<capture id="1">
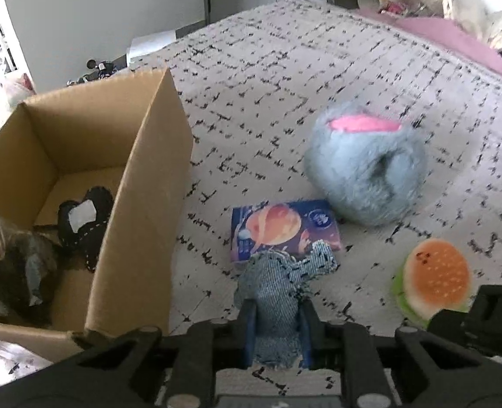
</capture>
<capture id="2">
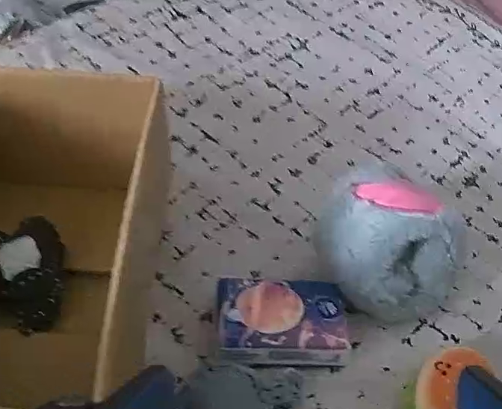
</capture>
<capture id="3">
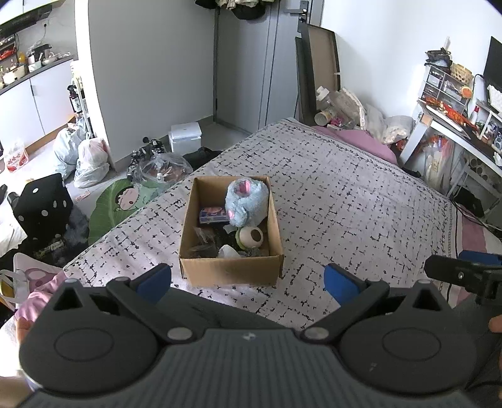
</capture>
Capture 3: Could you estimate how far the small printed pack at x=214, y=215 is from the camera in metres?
0.463 meters from the camera.
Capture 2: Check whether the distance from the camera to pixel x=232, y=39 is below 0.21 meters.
no
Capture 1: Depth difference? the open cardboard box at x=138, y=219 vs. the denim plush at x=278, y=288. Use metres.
Around 0.024 meters, I think.
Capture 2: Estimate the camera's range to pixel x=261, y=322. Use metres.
0.294 meters, roughly.
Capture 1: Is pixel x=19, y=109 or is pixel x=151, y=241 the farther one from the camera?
Pixel x=19, y=109 sits farther back.
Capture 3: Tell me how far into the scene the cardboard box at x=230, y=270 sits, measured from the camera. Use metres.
About 0.344 meters.
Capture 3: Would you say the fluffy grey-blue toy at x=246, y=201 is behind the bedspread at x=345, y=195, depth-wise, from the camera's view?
no
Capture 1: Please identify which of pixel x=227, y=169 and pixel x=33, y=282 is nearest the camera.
pixel x=33, y=282
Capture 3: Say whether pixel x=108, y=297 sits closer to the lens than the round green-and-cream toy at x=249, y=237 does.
yes
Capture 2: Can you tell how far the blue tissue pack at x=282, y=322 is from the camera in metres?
Roughly 0.294 meters.
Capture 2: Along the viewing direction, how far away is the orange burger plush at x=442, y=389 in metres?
The depth is 0.265 meters.
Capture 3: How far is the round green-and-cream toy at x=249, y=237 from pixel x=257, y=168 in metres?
Around 0.269 meters, point to point.
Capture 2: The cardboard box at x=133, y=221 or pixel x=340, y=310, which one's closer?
The nearer one is the cardboard box at x=133, y=221.
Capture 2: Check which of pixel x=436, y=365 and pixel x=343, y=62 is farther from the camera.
Pixel x=343, y=62 is deeper.
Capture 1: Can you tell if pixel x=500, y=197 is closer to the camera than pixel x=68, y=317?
no
